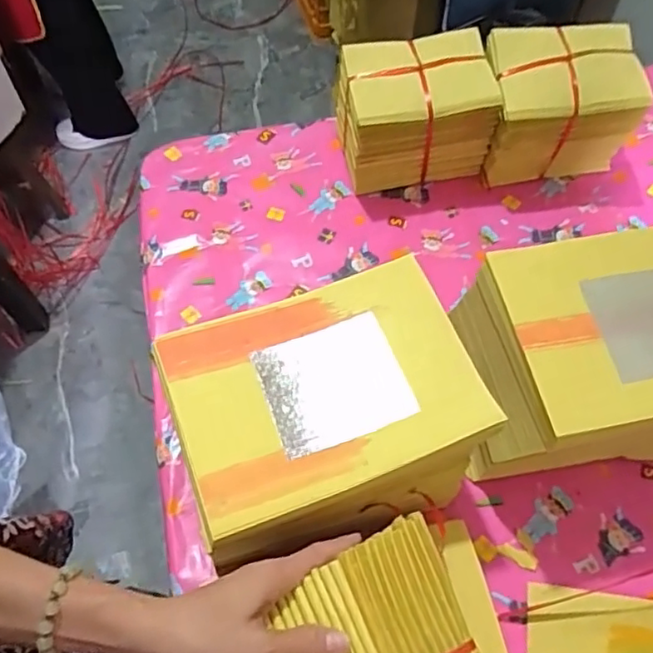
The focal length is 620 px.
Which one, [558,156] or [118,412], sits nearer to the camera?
[558,156]

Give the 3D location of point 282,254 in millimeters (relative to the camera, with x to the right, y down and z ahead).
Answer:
(-53, -86, 741)

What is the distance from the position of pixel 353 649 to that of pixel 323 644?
0.073ft

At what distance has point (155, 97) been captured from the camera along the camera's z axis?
6.096 feet

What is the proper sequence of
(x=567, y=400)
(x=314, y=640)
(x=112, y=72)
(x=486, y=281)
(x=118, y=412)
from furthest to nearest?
(x=112, y=72)
(x=118, y=412)
(x=486, y=281)
(x=567, y=400)
(x=314, y=640)

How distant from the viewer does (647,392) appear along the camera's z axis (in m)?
0.460

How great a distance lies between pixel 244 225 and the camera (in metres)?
0.761

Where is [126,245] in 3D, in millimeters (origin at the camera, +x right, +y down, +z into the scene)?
(-533, -214, 1638)

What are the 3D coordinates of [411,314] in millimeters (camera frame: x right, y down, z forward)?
(70, -10, 511)

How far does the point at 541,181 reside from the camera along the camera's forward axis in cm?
78.5

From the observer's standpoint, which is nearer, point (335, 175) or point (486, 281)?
point (486, 281)

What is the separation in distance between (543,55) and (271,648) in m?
0.648

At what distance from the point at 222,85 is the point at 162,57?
0.236 m

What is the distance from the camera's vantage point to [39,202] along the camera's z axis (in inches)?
63.83

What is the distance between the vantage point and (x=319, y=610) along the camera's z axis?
1.315ft

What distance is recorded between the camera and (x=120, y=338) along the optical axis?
5.040ft

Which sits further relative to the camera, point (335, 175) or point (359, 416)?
point (335, 175)

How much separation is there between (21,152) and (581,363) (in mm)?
1670

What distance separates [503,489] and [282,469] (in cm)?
26.5

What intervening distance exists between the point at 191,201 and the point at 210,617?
53.2cm

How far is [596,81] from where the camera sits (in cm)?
68.1

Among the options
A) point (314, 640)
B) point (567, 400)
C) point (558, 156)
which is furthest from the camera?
point (558, 156)

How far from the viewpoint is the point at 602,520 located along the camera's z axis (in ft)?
1.958
